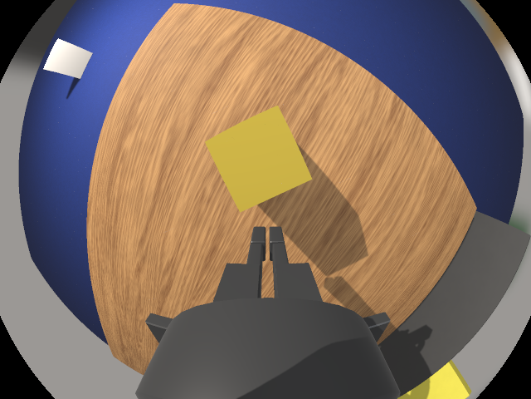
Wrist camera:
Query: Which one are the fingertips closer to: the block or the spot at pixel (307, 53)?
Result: block
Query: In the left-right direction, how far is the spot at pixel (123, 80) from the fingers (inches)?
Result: left by 8.5
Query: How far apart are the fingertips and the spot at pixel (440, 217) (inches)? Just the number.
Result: 12.2
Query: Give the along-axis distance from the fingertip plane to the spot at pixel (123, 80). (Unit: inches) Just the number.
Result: 2.3
